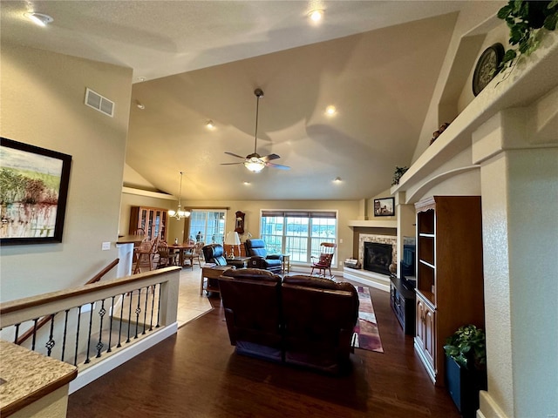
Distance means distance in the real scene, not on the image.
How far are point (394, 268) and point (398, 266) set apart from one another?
38cm

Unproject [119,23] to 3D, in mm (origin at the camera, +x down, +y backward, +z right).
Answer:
(-1791, -2287, -1538)

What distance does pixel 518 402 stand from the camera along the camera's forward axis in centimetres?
161

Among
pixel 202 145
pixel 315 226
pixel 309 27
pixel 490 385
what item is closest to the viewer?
pixel 490 385

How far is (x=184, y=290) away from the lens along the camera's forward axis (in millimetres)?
5441

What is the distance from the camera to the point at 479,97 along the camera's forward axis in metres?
1.85

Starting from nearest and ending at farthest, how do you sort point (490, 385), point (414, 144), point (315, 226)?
point (490, 385), point (414, 144), point (315, 226)

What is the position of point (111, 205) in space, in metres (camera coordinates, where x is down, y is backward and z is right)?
(-0.06, -3.46, -2.45)

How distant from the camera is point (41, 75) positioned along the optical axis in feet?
8.65

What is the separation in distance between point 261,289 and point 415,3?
3096mm

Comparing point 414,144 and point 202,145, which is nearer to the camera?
point 414,144

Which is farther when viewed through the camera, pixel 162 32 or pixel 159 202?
pixel 159 202

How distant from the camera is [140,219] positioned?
8266 mm

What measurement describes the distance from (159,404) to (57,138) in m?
3.09

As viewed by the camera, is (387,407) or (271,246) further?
(271,246)

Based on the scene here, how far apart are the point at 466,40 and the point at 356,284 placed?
560 cm

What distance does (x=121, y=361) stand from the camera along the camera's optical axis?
8.27 feet

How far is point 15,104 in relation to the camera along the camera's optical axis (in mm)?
2457

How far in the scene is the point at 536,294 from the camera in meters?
1.63

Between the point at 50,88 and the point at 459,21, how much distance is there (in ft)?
15.8

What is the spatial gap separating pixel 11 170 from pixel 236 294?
8.73 feet

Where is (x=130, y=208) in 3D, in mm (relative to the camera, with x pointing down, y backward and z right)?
(-15, -8164, -5130)

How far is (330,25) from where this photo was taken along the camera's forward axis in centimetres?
239
